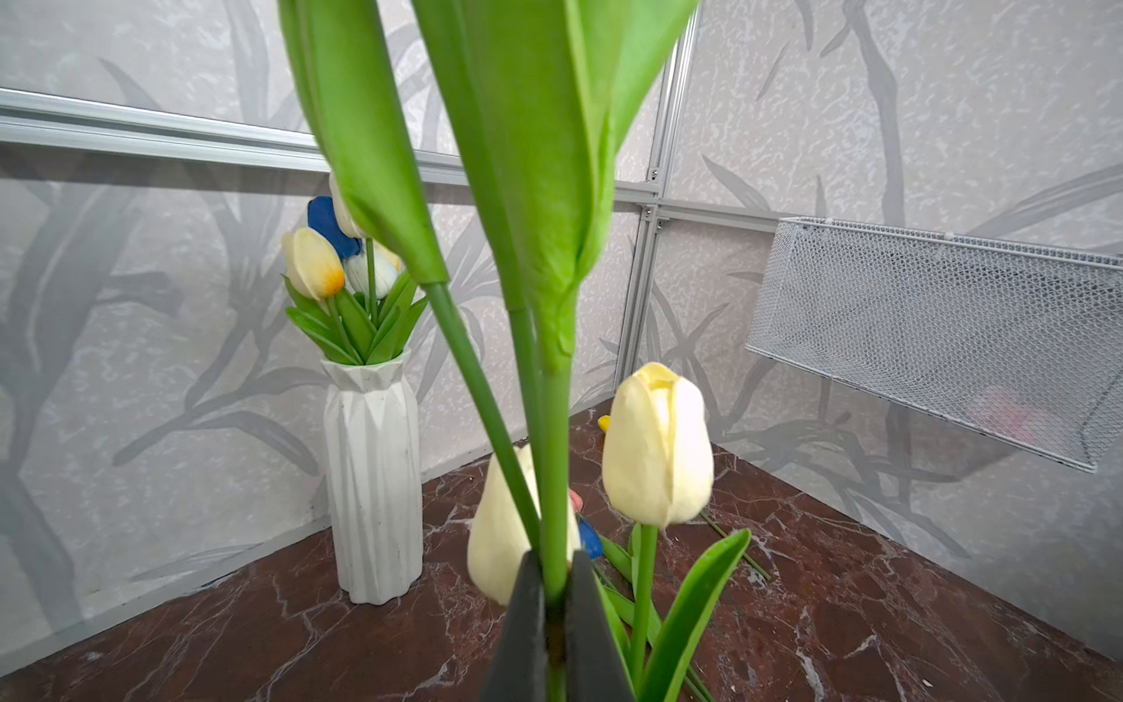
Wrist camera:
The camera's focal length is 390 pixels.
Query: Does the yellow tulip at x=657, y=466 measure wider than 64mm across?
Result: no
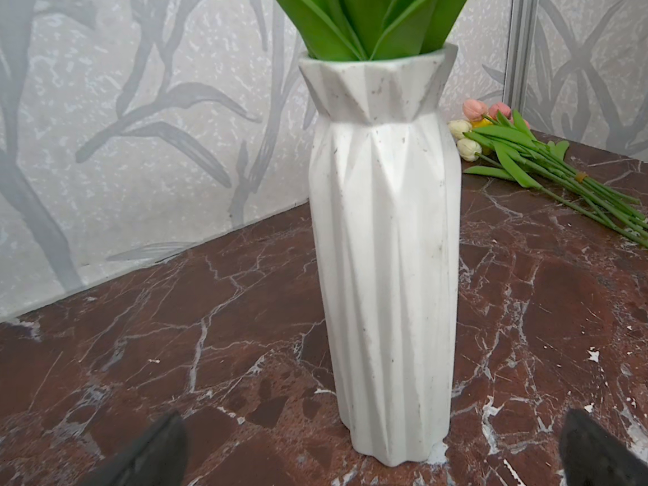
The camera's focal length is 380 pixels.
Query: Does the matt white faceted vase measure wider than 100mm across?
Result: no
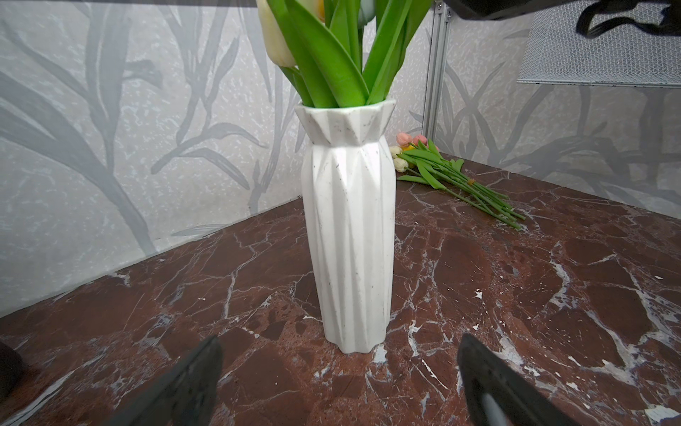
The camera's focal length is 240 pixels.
Query: Does the white vase measure wider than 46mm across?
Result: yes
